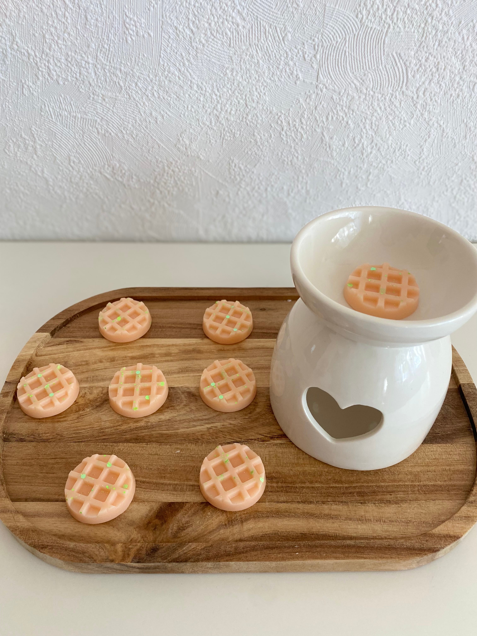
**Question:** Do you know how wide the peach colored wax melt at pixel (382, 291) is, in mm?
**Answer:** 33

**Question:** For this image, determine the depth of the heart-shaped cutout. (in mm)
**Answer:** 337

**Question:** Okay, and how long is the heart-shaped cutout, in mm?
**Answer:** 35

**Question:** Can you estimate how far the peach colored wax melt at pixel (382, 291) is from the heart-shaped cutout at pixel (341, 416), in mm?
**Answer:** 70

